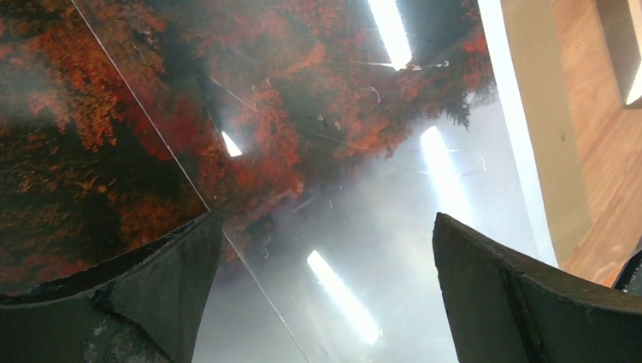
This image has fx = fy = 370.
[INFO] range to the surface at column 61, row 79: 0.12 meters
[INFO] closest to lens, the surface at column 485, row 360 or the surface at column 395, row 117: the surface at column 485, row 360
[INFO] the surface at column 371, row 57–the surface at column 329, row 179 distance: 0.06 meters
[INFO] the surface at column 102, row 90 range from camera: 0.12 meters
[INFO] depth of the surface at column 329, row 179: 0.17 meters
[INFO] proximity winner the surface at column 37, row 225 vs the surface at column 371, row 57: the surface at column 37, row 225
